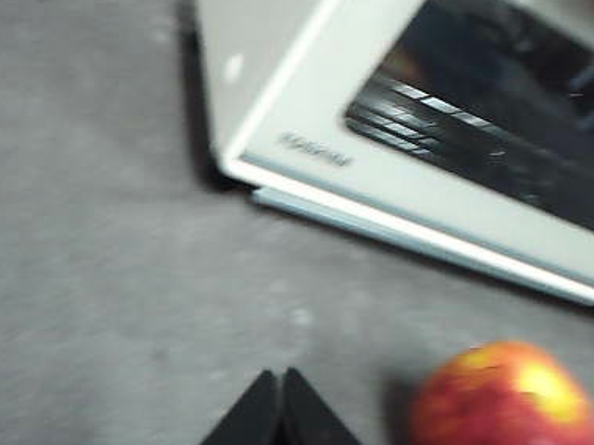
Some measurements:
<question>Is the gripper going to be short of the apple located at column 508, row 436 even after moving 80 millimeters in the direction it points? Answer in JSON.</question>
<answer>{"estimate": true}</answer>
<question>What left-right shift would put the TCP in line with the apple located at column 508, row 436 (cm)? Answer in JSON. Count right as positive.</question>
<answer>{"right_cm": 8.6}</answer>
